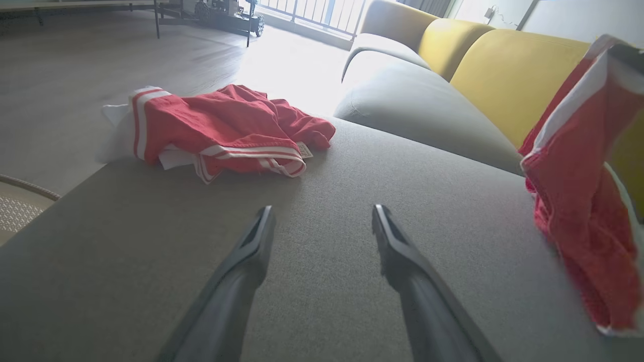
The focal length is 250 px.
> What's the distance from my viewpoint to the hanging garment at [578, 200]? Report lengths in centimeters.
23.9 cm
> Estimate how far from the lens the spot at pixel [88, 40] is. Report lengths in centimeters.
138.9 cm
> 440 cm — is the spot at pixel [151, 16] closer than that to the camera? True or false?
true
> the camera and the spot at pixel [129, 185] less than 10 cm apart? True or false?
false
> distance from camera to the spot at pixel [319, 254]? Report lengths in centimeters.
20.9 cm
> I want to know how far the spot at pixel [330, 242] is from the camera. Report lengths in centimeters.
22.1 cm
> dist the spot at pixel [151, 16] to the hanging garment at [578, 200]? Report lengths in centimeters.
309.3 cm
